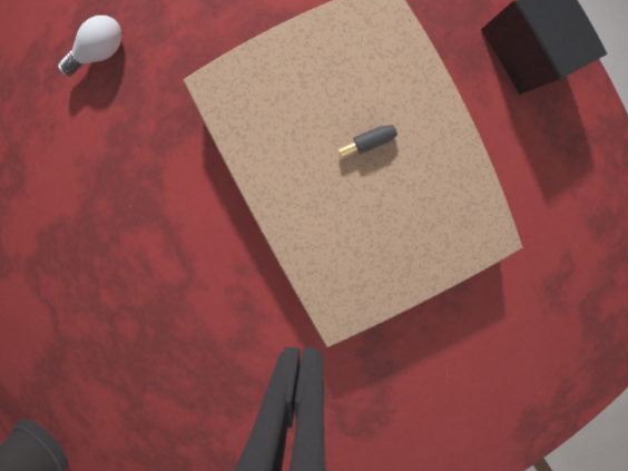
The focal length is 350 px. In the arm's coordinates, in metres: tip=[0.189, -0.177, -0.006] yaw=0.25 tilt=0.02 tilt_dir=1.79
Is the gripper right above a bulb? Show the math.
Bulb: at (92, 43)
Going straight down, the gripper lands at: (310, 295)
Error right in the picture ≈ -0.159 m
Error up in the picture ≈ 0.178 m
Picture right, in the arm's axes = (cos(yaw), sin(yaw)) = (cos(0.25), sin(0.25)) = (0.969, 0.247)
Picture up, in the arm's axes = (-sin(yaw), cos(yaw)) = (-0.247, 0.969)
Move = error right × picture right + error up × picture up = -0.159 × (0.969, 0.247) + 0.178 × (-0.247, 0.969) = (-0.198, 0.133) m
New position = tip + move = (0.189, -0.177) + (-0.198, 0.133) = (-0.009, -0.044) m
Length of the move = √((-0.198)² + 0.133²) = 0.239 m
Lined up (within 0.02 m)? 0.239 ≥ 0.02, so no
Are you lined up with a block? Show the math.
Block: at (543, 38)
Going straight down, the gripper lands at: (310, 295)
Error right in the picture ≈ 0.143 m
Error up in the picture ≈ 0.167 m
Picture right, in the arm's axes = (cos(yaw), sin(yaw)) = (cos(0.25), sin(0.25)) = (0.969, 0.247)
Picture up, in the arm's axes = (-sin(yaw), cos(yaw)) = (-0.247, 0.969)
Move = error right × picture right + error up × picture up = 0.143 × (0.969, 0.247) + 0.167 × (-0.247, 0.969) = (0.097, 0.197) m
New position = tip + move = (0.189, -0.177) + (0.097, 0.197) = (0.286, 0.020) m
Length of the move = √(0.097² + 0.197²) = 0.220 m
Lined up (within 0.02 m)? 0.220 ≥ 0.02, so no
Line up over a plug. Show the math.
Plug: at (369, 140)
Going straight down, the gripper lands at: (310, 295)
Error right in the picture ≈ 0.032 m
Error up in the picture ≈ 0.091 m
Picture right, in the arm's axes = (cos(yaw), sin(yaw)) = (cos(0.25), sin(0.25)) = (0.969, 0.247)
Picture up, in the arm's axes = (-sin(yaw), cos(yaw)) = (-0.247, 0.969)
Move = error right × picture right + error up × picture up = 0.032 × (0.969, 0.247) + 0.091 × (-0.247, 0.969) = (0.009, 0.096) m
New position = tip + move = (0.189, -0.177) + (0.009, 0.096) = (0.198, -0.081) m
Length of the move = √(0.009² + 0.096²) = 0.096 m
Already lined up (within 0.02 m)? 0.096 ≥ 0.02, so no
